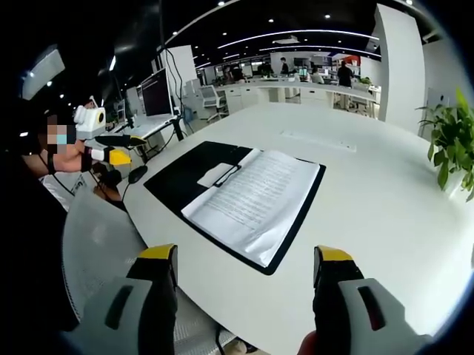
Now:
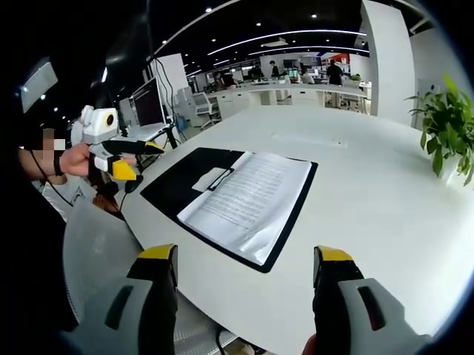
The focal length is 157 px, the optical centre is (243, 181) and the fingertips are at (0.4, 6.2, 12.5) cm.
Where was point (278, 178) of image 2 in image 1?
[286, 179]
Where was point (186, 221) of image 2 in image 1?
[190, 217]
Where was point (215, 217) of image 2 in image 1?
[221, 214]
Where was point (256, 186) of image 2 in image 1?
[264, 185]
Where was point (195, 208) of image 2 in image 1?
[200, 204]
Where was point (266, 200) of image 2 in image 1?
[273, 201]
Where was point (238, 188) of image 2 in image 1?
[245, 187]
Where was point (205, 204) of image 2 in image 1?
[210, 201]
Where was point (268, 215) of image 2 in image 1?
[274, 216]
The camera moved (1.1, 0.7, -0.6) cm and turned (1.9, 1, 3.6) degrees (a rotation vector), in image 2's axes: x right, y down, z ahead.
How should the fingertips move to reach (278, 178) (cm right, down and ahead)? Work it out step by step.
Match in image 1: (286, 179)
Lens distortion: small
Without the rotation = (286, 179) rotated by (-1.9, -1, -3.6) degrees = (283, 182)
Parallax in x = 283 - 278 = 5 px, too small to triangulate
Depth by eye ≈ 36.5 cm
Right of the camera ≈ 8.4 cm
Down from the camera ≈ -0.6 cm
Offset = (right, down, depth) - fingertips = (8.4, -0.6, 36.5) - (0.4, 6.2, 12.5) = (8.0, -6.8, 24.0) cm
Between the fingers? no
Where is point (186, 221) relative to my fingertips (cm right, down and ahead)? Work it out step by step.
Match in image 1: (190, 217)
Lens distortion: small
Without the rotation = (190, 217) rotated by (-1.9, -1, -3.6) degrees = (189, 226)
Parallax in y = 226 - 221 = 5 px, too small to triangulate
Depth by eye ≈ 30.7 cm
Right of the camera ≈ -12.1 cm
Down from the camera ≈ 8.5 cm
Offset = (right, down, depth) - fingertips = (-12.1, 8.5, 30.7) - (0.4, 6.2, 12.5) = (-12.5, 2.3, 18.2) cm
Between the fingers? no
